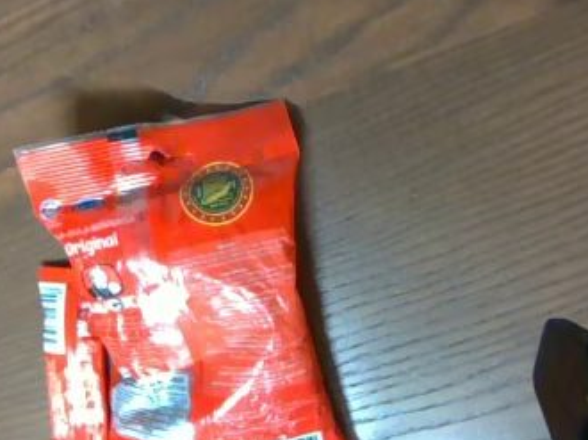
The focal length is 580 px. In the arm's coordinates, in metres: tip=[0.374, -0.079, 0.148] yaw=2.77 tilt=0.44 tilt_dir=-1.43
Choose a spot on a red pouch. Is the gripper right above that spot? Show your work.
Red pouch: at (161, 198)
Spot straight below the gripper: (315, 234)
Gap right in the image ≈ -0.058 m
Gap up in the image ≈ 0.017 m
Image right, in the arm's axes = (cos(yaw), sin(yaw)) = (cos(2.77), sin(2.77)) = (-0.932, 0.363)
Image up, in the arm's axes = (-sin(yaw), cos(yaw)) = (-0.363, -0.932)
Move = gap right × image right + gap up × image up = -0.058 × (-0.932, 0.363) + 0.017 × (-0.363, -0.932) = (0.048, -0.037) m
New position = tip + move = (0.374, -0.079) + (0.048, -0.037) = (0.422, -0.116) m
Distance to move = √(0.048² + (-0.037)²) = 0.061 m
Lined up (within 0.02 m)? 0.061 ≥ 0.02, so no
